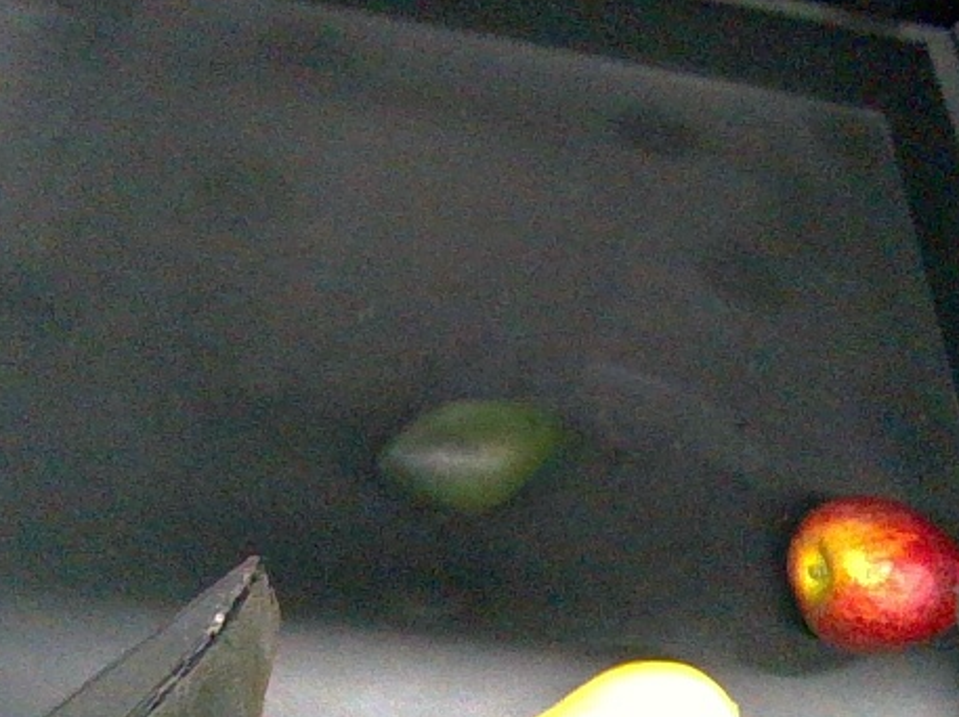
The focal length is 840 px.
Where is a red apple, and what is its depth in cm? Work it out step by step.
Pixel: (876, 575)
Opposite edges: (879, 497), (879, 650)
Size in pixels = 650 - 497 = 153 px
Actual size ≈ 7.4 cm
Distance = focal length * actual size / size in pixels = 840 * 7.4 / 153 = 40.6 cm
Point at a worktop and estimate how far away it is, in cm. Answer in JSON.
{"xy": [175, 196], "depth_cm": 52.0}
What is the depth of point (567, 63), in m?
0.647
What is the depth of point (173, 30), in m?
0.600
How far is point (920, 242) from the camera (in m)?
0.599
